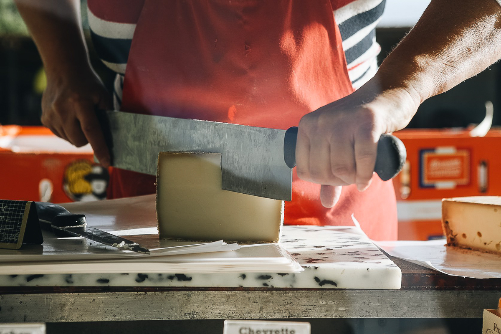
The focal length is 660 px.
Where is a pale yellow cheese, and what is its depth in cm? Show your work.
Location: (209, 203)
Opposite edges: (157, 180), (279, 234)
Span in pixels = √((279 − 157)² + (234 − 180)²) = 133 px
Actual span ≈ 15.7 cm
Distance = focal length × actual span ÷ span in pixels = 660 × 15.7 ÷ 133 = 77.9 cm
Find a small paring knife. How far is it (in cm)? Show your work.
Location: (80, 228)
Opposite edges: (37, 211), (149, 253)
Span in pixels = √((149 − 37)² + (253 − 211)²) = 120 px
Actual span ≈ 13.9 cm
Distance = focal length × actual span ÷ span in pixels = 660 × 13.9 ÷ 120 = 76.5 cm
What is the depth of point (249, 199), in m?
0.773
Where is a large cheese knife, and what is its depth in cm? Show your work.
Location: (235, 145)
Opposite edges: (105, 135), (401, 168)
Span in pixels = √((401 − 105)² + (168 − 135)²) = 298 px
Actual span ≈ 34.9 cm
Distance = focal length × actual span ÷ span in pixels = 660 × 34.9 ÷ 298 = 77.3 cm
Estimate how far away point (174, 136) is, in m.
0.853
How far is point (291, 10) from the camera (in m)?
0.960
